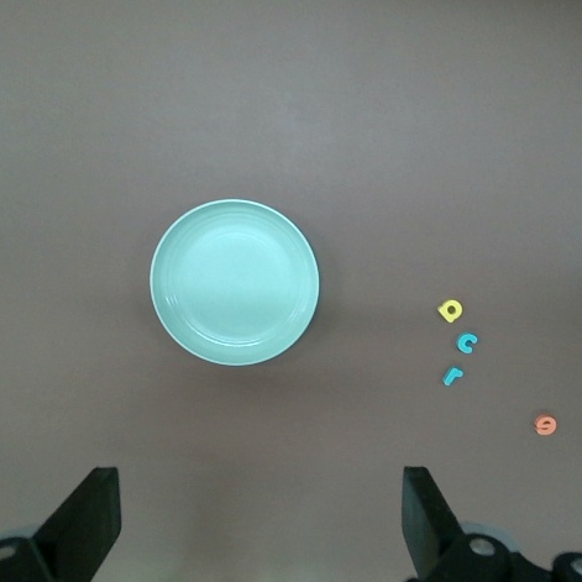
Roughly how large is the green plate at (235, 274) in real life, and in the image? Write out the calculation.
Actual size ~ 19.6 cm
Edge pixels: (151, 282), (318, 282)
Size in the image = 318 - 151 = 167 px
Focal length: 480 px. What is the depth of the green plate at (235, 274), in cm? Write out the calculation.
Distance = focal length * actual size / size in the image = 480 * 19.6 / 167 = 56.3 cm
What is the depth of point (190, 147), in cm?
55.6
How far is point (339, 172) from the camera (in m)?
0.56
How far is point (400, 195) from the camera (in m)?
0.57
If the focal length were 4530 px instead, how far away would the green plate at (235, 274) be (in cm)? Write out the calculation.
Distance = focal length * actual size / size in the image = 4530 * 19.6 / 167 = 531.7 cm
